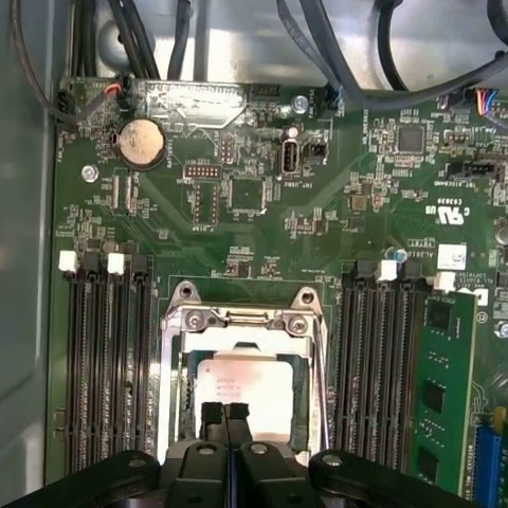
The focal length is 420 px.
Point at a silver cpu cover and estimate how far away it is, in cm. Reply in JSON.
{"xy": [241, 321], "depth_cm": 18.9}
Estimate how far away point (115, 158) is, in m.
0.19
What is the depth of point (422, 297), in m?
0.18
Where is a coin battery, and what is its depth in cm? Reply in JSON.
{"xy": [143, 143], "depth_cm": 18.6}
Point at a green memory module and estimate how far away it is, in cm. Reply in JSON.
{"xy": [448, 392], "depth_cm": 16.9}
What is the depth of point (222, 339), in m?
0.19
